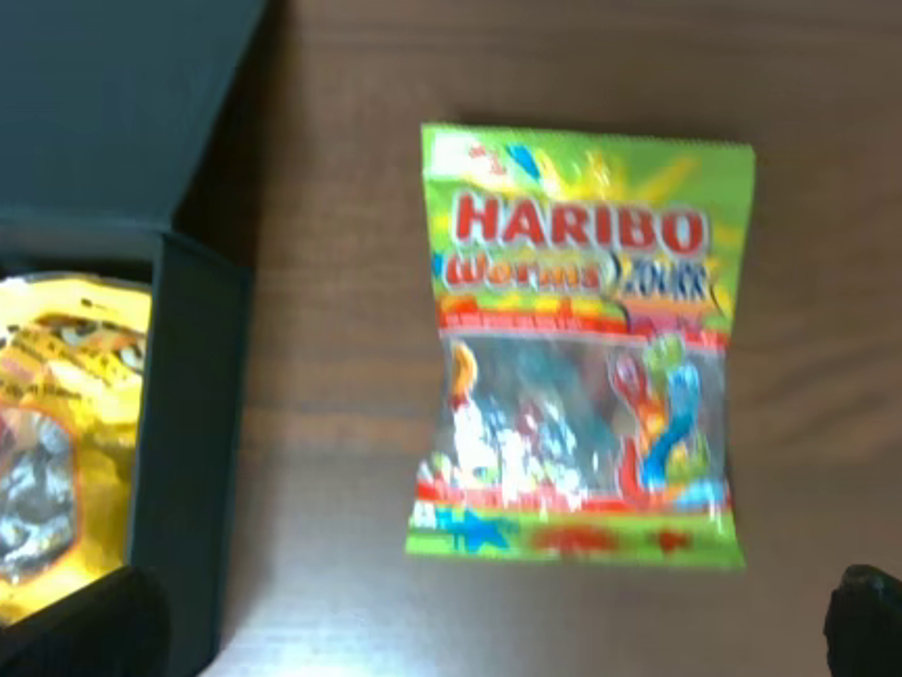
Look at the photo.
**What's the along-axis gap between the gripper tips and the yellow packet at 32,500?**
147 millimeters

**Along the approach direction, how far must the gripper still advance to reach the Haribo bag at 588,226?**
216 millimeters

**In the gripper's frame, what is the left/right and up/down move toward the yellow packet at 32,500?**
left 185 millimeters; down 86 millimeters

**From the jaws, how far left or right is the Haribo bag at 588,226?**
right 38 millimeters

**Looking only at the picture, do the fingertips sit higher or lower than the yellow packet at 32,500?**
lower

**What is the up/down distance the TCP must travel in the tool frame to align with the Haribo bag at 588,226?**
up 8 millimeters

